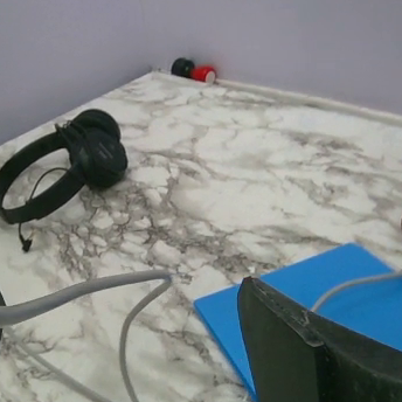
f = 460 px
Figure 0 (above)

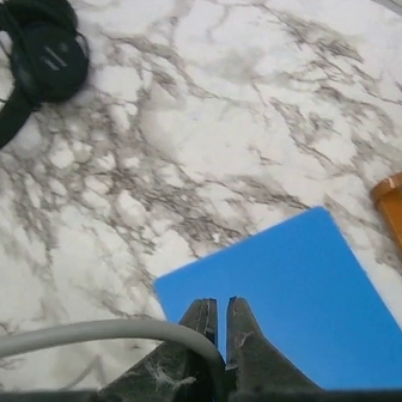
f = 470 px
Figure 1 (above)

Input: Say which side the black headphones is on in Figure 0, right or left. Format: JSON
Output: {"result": "left"}
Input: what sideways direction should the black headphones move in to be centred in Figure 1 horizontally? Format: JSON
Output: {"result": "right"}
